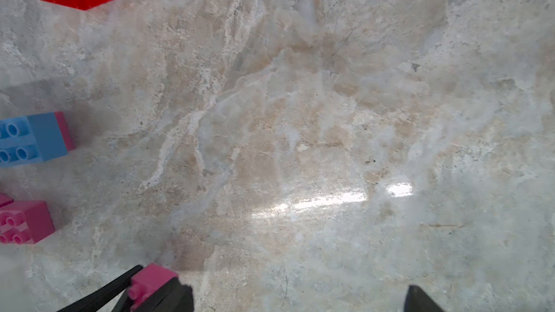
<question>Would turning the camera right reduce the error in centring the red lego located at (24, 222)?
A) yes
B) no</question>
<answer>B</answer>
<question>Which way should the camera pan to push the blue lego brick located at (21, 140) out of the frame as quickly as possible: left or right?
A) right
B) left</question>
<answer>A</answer>
